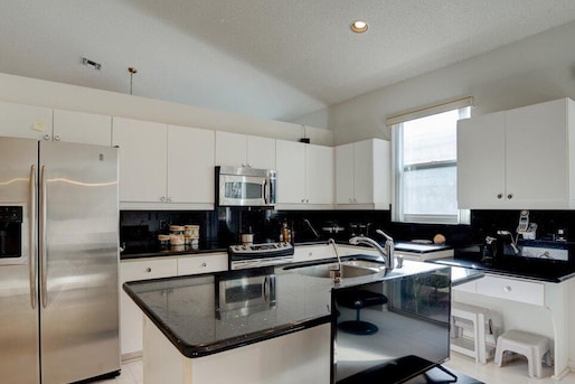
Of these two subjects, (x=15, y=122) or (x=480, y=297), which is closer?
(x=15, y=122)

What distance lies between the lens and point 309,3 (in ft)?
8.43

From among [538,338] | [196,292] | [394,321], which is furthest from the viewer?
[538,338]

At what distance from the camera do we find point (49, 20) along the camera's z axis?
273 cm

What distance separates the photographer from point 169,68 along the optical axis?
3.61 metres

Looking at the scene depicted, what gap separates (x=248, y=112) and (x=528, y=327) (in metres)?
4.27

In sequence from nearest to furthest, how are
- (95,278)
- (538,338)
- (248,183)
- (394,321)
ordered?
(394,321)
(95,278)
(538,338)
(248,183)

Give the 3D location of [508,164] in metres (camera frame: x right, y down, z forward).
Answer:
(1.82, -0.22, 2.88)

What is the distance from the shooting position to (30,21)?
107 inches

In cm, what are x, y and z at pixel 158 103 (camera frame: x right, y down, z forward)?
(-141, -95, 355)

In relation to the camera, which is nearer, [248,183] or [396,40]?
[396,40]

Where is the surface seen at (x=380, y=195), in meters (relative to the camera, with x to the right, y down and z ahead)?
(1.11, 0.05, 4.08)

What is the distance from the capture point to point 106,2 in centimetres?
256

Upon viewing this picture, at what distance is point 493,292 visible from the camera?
2635 millimetres

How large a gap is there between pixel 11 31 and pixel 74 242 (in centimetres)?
203

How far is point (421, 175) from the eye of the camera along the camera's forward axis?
3.91 m

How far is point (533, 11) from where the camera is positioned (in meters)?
2.71

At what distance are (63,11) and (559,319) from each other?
14.9 ft

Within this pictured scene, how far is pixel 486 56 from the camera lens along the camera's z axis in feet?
11.0

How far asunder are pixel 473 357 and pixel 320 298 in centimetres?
230

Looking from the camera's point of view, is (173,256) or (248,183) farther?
(248,183)

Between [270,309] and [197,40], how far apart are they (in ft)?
8.97

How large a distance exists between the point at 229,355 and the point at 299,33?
2.70m
